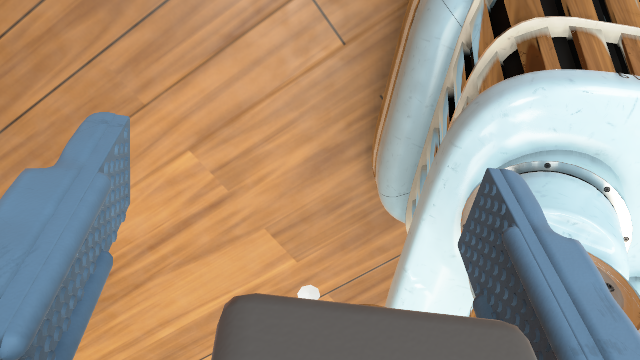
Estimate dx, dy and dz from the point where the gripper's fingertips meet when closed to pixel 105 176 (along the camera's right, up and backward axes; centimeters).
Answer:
(-4.2, 0.2, 3.6)

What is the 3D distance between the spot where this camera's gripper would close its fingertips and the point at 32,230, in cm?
7.4

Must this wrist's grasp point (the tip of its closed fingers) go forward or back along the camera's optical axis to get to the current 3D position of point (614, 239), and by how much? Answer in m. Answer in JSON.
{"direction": "forward", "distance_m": 0.317}

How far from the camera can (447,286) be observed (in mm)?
655

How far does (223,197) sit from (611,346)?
3.656 feet

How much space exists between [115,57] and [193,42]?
144 mm

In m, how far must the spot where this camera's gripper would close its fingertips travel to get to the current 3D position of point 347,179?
1.014

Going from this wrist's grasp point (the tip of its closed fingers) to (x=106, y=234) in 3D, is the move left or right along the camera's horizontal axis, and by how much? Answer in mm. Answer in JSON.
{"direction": "left", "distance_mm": 48}

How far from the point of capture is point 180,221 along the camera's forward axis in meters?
1.220

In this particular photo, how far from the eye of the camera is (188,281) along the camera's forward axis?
1.314 metres

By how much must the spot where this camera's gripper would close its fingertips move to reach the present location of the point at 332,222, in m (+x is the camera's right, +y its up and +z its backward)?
(0.031, -0.090, -1.072)

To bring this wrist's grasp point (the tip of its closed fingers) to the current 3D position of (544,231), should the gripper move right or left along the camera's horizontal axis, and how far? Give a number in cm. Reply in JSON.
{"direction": "right", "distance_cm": 5.6}

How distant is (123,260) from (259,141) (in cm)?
43.9

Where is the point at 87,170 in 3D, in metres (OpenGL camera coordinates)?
(-0.050, 0.002, -0.122)

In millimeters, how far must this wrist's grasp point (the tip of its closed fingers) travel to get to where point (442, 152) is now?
454

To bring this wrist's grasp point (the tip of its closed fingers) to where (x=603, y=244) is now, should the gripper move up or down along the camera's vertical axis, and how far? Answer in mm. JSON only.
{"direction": "down", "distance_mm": 52}

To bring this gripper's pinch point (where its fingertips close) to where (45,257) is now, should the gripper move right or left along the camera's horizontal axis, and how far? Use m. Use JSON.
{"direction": "left", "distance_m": 0.044}

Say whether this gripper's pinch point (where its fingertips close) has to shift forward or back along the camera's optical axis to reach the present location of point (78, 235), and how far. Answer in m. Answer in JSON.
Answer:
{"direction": "back", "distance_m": 0.052}

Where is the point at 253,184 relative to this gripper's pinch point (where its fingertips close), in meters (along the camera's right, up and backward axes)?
(-0.133, -0.008, -1.014)

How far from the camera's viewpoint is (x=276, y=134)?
111.0 centimetres
